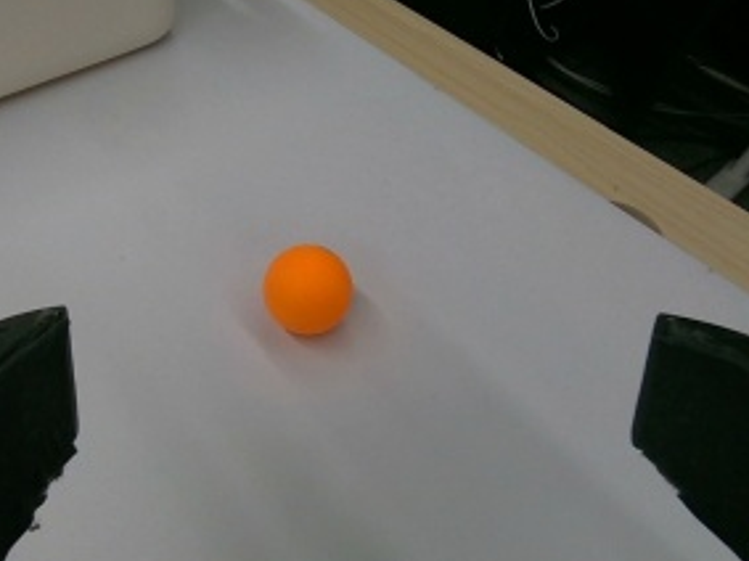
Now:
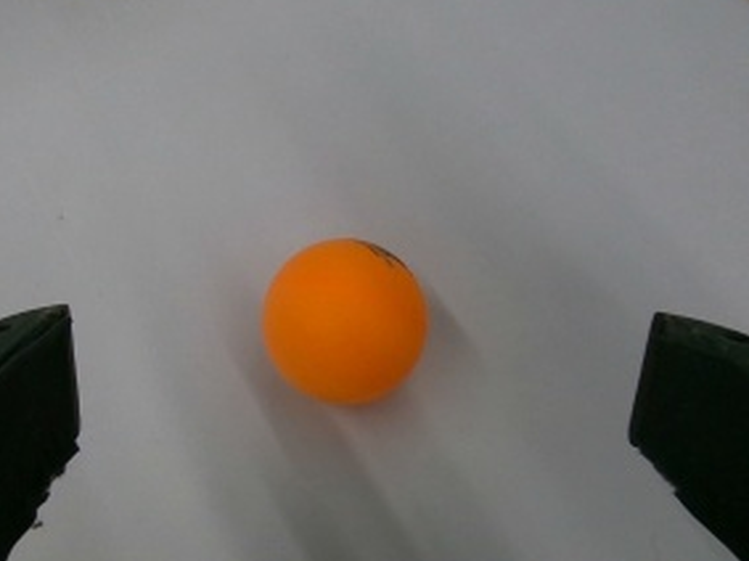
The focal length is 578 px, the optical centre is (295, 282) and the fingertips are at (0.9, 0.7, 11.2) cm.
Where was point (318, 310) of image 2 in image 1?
[298, 277]
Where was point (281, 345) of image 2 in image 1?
[275, 302]
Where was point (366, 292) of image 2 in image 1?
[322, 269]
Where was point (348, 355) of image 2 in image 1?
[315, 299]
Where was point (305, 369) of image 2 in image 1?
[290, 313]
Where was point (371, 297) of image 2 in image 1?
[325, 272]
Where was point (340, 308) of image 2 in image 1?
[310, 274]
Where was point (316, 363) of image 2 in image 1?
[297, 306]
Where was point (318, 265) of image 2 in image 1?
[295, 257]
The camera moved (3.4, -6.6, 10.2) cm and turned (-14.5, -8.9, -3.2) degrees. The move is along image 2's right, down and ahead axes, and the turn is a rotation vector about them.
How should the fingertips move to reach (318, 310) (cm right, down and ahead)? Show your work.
In image 1: (298, 277)
Lens distortion: small
Without the rotation = (298, 277) rotated by (14.5, 8.9, 3.2) degrees = (395, 129)
Disparity in y = 129 - 310 = -181 px
Pixels from centre = 129 - 282 = -153 px
Depth = (focal length * move down - pixels from centre * move ahead) / disparity = (578 * (-6.6) - (-153) * 10.2) / (-181) = (-3814.8 - (-1560.6)) / (-181) = -2254.2 / (-181) = 12.5 cm
Right of the camera = (x - centre x) * depth / focal length = (318 - 295) * 12.5 / 578 = 0.5 cm
Down from the camera = (y - centre y) * depth / focal length = (310 - 282) * 12.5 / 578 = 0.6 cm
Offset = (right, down, depth) - fingertips = (0.5, 0.6, 12.5) - (0.9, 0.7, 11.2) = (-0.4, -0.1, 1.3) cm
Between the fingers? maybe
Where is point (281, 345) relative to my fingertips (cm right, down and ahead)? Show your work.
In image 1: (275, 302)
Lens distortion: small
Without the rotation = (275, 302) rotated by (14.5, 8.9, 3.2) degrees = (369, 154)
Disparity in y = 154 - 345 = -191 px
Pixels from centre = 154 - 282 = -128 px
Depth = (focal length * move down - pixels from centre * move ahead) / disparity = (578 * (-6.6) - (-128) * 10.2) / (-191) = (-3814.8 - (-1305.6)) / (-191) = -2509.2 / (-191) = 13.1 cm
Right of the camera = (x - centre x) * depth / focal length = (281 - 295) * 13.1 / 578 = -0.3 cm
Down from the camera = (y - centre y) * depth / focal length = (345 - 282) * 13.1 / 578 = 1.4 cm
Offset = (right, down, depth) - fingertips = (-0.3, 1.4, 13.1) - (0.9, 0.7, 11.2) = (-1.2, 0.7, 1.9) cm
Between the fingers? no
